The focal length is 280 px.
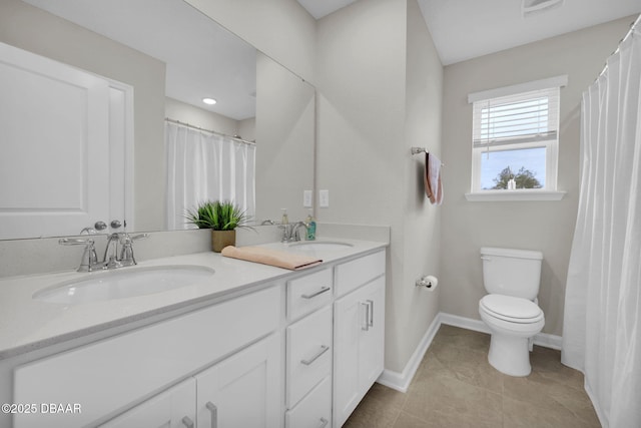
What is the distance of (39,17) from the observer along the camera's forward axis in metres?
0.84

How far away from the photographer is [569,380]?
179 cm

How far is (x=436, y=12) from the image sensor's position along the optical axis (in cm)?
196

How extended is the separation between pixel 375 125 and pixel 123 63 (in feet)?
4.30

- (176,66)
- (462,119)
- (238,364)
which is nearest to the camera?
(238,364)

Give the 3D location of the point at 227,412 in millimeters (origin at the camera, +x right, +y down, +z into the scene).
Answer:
(-253, 542, 753)

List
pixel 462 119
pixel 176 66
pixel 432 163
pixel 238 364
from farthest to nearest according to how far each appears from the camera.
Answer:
pixel 462 119
pixel 432 163
pixel 176 66
pixel 238 364

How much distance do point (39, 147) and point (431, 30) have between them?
8.16 feet

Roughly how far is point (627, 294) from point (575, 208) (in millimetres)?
1218

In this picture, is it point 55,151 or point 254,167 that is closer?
point 55,151

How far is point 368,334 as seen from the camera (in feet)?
4.96

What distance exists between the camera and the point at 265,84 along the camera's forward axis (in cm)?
165

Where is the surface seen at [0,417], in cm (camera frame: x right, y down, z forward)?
(-49, 31, 43)

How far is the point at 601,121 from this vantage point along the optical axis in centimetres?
164

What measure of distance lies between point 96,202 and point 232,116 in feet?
2.48

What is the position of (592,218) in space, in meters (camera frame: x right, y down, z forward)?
(1.73, 0.03, 1.75)

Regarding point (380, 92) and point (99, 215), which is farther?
point (380, 92)

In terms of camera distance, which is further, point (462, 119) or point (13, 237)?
point (462, 119)

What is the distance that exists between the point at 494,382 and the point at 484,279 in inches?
32.8

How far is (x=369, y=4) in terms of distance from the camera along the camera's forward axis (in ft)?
5.88

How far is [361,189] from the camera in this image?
183 cm

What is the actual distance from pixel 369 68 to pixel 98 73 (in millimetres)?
1442

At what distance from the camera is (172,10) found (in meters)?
1.18
